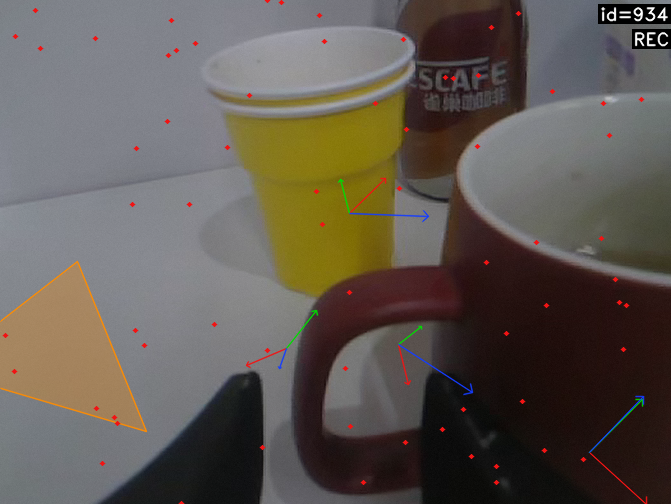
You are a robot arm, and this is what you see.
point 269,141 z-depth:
19 cm
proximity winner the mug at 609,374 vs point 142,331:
The mug at 609,374
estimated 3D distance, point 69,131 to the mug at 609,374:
30 cm
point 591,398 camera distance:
10 cm
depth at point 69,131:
33 cm
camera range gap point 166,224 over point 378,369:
10 cm
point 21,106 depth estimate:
32 cm
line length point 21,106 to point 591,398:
31 cm
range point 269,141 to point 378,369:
8 cm
